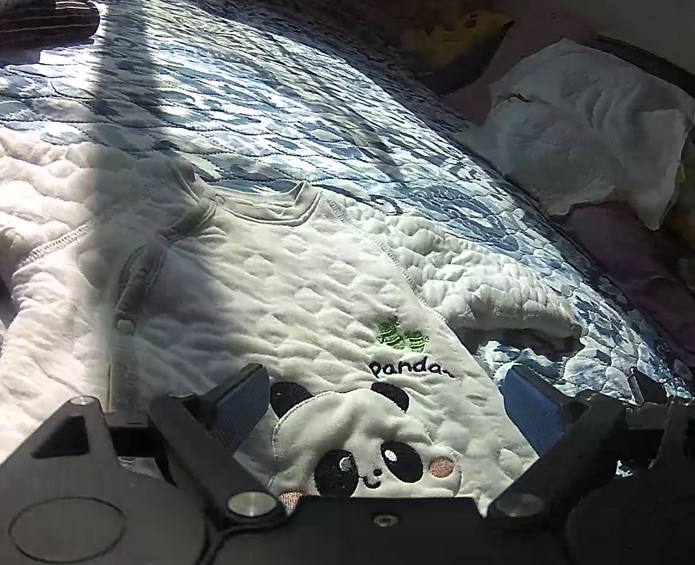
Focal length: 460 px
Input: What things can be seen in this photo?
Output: A white panda top, a blue and white patterned quilted cover, a crumpled white item, some darker fabric in the background and a black gripper with blue pads.
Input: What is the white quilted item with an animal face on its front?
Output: It is a piece of baby or children's clothing, a long-sleeved top with a panda on it.
Input: Range to the point at 382,332?
Output: 28.4 cm
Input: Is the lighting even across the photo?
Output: No, bright sunlight falls on some areas while others are in dark shadow.
